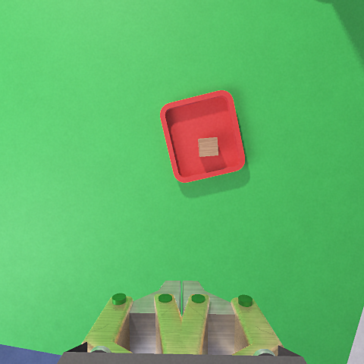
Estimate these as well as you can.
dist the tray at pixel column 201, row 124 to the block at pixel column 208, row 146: 1.7 inches
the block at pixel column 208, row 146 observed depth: 14.6 inches
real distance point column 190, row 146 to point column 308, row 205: 8.2 inches
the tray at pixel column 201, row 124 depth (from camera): 15.5 inches
